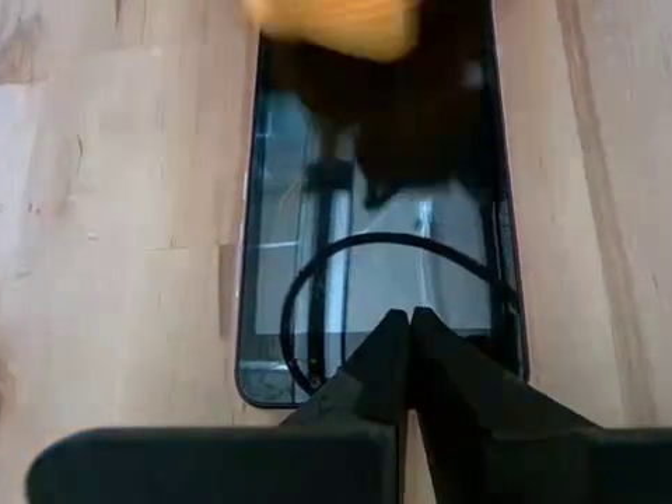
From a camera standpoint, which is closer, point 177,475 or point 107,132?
point 177,475

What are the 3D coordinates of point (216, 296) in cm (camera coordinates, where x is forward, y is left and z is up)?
(12.9, 3.3, -1.2)

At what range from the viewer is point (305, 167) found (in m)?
0.135

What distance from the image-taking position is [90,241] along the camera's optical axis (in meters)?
0.140

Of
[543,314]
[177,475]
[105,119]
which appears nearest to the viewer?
[177,475]

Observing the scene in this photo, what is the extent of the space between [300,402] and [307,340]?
1.6cm

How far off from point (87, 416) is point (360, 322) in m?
0.078

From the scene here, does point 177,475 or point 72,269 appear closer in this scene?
point 177,475

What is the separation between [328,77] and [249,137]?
1.20 inches

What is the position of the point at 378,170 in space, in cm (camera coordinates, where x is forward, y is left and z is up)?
(13.0, -1.2, 2.4)

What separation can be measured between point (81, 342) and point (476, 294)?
0.110 m

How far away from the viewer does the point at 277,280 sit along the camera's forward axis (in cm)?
12.8

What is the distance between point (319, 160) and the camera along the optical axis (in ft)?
0.442

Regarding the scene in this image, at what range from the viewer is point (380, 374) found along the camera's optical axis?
2.87 inches

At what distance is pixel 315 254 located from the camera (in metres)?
0.127

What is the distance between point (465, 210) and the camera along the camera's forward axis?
0.399ft

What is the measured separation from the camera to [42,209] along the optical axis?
14.6 centimetres
